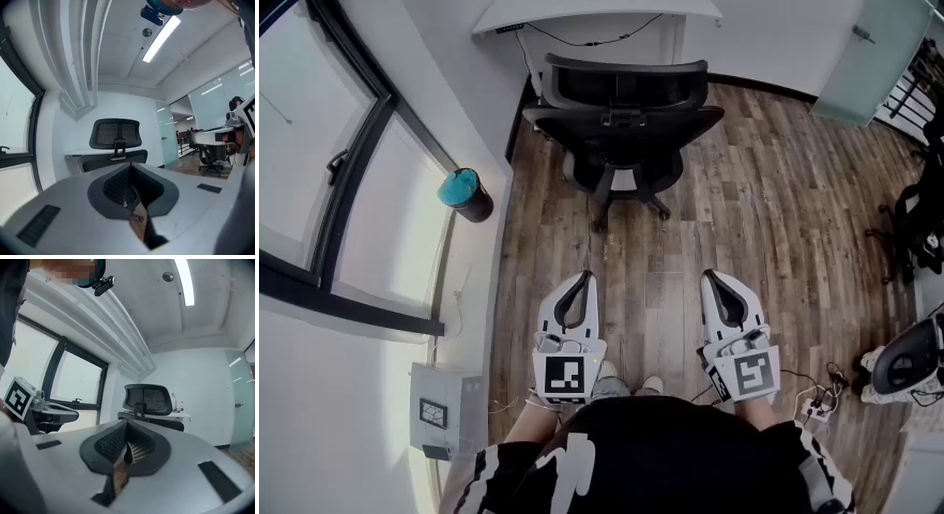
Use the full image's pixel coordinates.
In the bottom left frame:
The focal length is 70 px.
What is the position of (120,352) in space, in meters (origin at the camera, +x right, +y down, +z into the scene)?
(-0.151, -0.704, 1.466)

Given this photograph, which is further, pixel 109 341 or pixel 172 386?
pixel 172 386

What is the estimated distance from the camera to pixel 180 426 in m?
0.381

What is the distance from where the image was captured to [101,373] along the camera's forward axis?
1.469 m

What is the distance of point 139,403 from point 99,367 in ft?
4.136

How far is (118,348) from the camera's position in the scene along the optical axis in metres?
1.376

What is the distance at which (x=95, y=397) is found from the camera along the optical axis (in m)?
1.368

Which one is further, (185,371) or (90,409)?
(185,371)

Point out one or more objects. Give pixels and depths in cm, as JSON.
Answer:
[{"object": "chair", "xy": [150, 403], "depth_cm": 42.9}]

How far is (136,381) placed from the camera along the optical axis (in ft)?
7.104

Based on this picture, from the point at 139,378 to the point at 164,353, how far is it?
109.5 cm

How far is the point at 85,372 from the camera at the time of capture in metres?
1.200

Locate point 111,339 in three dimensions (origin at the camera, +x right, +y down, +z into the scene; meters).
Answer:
(-0.284, -0.806, 1.165)

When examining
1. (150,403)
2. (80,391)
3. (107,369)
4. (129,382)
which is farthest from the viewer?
(129,382)

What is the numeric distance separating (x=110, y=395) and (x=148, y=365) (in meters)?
1.314

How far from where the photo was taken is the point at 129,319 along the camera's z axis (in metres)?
0.763

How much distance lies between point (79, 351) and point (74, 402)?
2.642 ft

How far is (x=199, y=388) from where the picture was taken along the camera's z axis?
1321 mm
